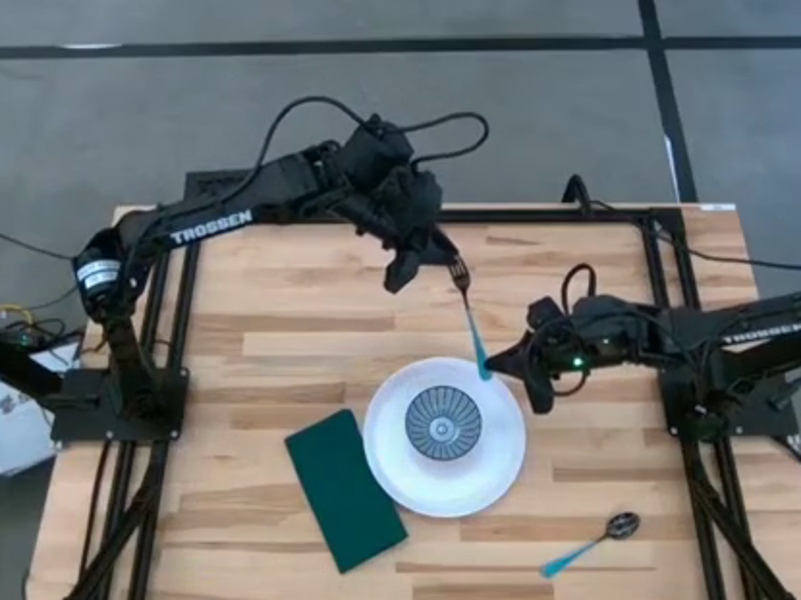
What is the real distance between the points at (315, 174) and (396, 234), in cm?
13.4
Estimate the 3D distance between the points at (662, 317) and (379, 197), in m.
0.40
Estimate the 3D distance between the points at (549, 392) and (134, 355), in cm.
56.4
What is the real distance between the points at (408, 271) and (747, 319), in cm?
41.3
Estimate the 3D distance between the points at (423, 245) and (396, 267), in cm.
5.8
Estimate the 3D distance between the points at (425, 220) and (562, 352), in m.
0.26
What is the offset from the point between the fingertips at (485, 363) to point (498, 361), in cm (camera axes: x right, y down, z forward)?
1.6, -0.5, -2.4
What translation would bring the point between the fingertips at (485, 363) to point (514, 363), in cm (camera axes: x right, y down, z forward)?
3.7, -0.3, -3.2
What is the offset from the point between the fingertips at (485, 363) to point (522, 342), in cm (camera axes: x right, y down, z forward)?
4.9, -3.3, -2.5
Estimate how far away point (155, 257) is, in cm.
68.5
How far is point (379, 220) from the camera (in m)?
0.78
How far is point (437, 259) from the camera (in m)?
0.84
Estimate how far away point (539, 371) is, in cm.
79.6
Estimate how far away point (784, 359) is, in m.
0.81
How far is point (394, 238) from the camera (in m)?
0.80
